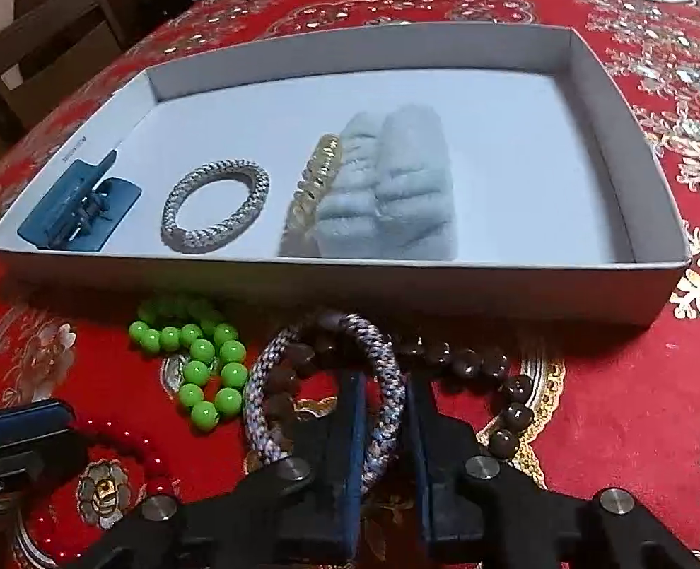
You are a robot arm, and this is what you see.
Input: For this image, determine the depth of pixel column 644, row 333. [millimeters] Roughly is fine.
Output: 127
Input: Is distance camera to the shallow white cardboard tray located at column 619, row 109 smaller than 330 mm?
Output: yes
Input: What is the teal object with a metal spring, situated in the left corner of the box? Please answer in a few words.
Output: A hair claw clip
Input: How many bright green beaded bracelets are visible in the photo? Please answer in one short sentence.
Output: There is one bright green beaded bracelet.
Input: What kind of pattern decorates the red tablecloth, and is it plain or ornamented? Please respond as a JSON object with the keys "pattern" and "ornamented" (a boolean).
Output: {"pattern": "floral", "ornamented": true}
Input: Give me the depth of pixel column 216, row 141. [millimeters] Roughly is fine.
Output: 257
